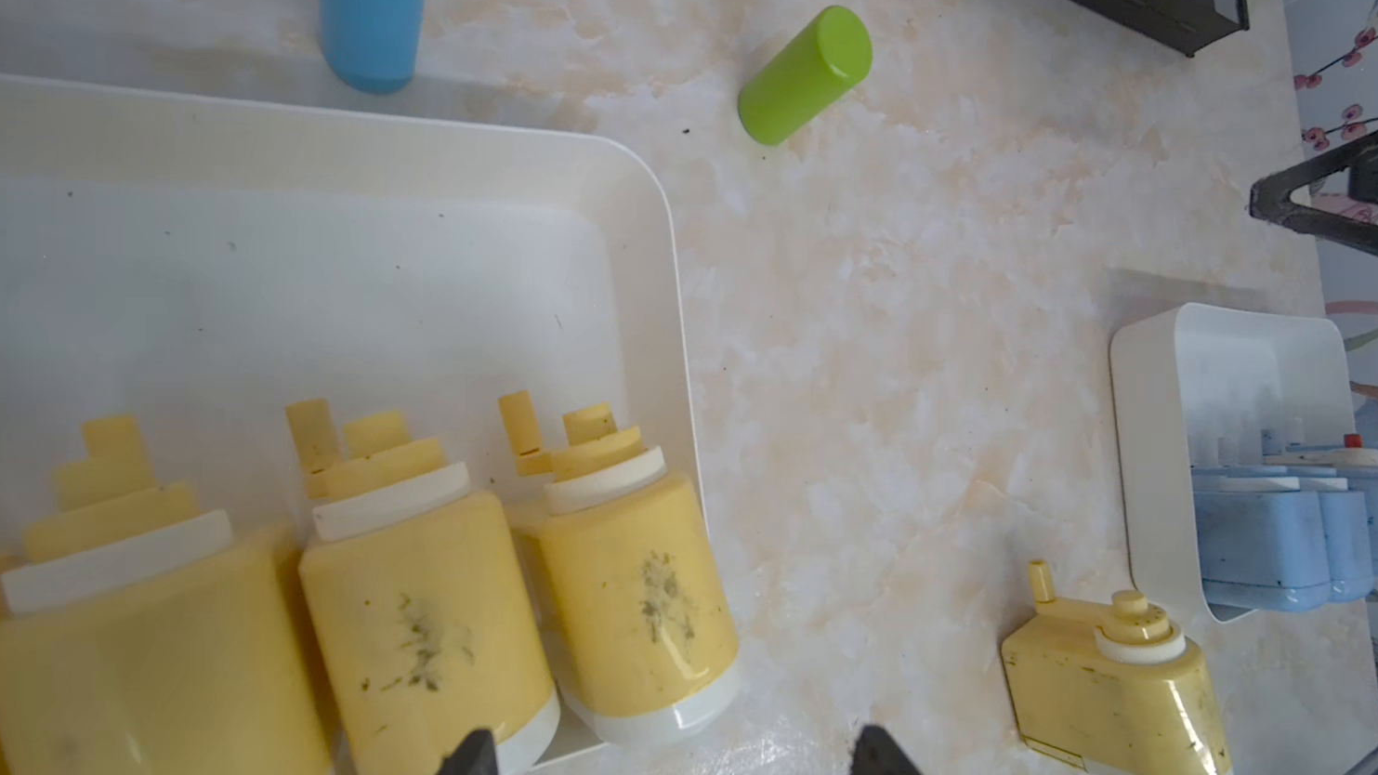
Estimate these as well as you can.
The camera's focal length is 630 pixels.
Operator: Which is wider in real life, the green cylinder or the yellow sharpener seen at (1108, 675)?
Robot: the yellow sharpener
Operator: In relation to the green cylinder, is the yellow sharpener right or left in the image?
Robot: right
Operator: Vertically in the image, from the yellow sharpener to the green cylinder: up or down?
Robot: up
